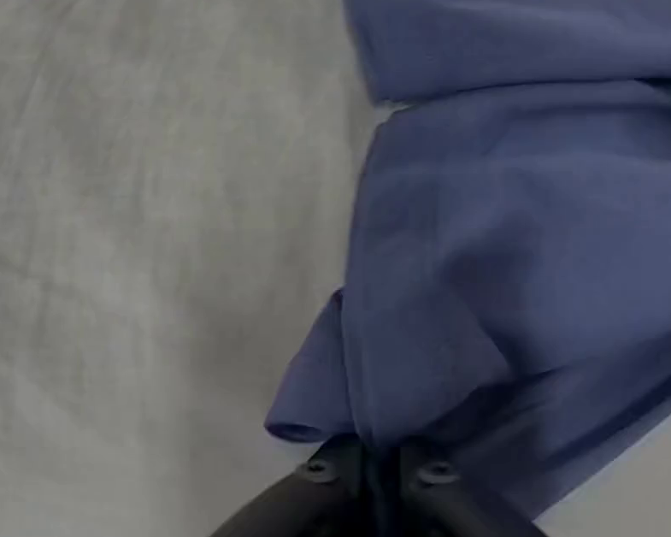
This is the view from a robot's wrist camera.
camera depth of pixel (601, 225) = 13.3cm
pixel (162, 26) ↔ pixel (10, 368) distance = 14.6cm
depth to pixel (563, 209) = 13.5cm
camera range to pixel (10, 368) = 13.0cm
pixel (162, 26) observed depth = 18.2cm
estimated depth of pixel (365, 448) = 10.6cm
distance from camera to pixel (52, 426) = 12.4cm
